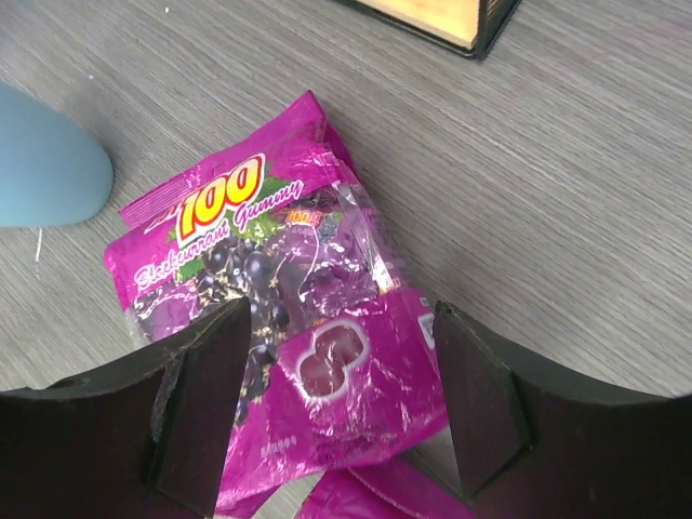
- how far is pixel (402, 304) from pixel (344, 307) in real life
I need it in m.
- About 0.022 meters
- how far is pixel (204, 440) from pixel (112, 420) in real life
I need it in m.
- About 0.045 meters
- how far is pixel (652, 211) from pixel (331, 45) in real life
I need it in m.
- About 0.195 meters
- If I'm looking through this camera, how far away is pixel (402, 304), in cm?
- About 16.0 centimeters
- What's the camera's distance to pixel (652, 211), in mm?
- About 201 millimeters
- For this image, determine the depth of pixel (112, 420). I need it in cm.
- About 6.2 centimeters
